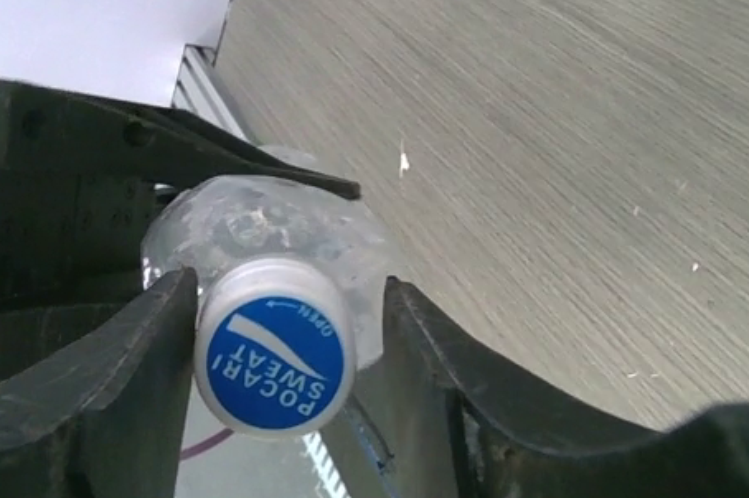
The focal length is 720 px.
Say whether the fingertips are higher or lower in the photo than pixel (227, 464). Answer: higher
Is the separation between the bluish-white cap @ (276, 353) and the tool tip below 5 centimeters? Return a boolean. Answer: true
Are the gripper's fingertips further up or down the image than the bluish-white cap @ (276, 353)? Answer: up
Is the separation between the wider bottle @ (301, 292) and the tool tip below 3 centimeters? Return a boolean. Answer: true
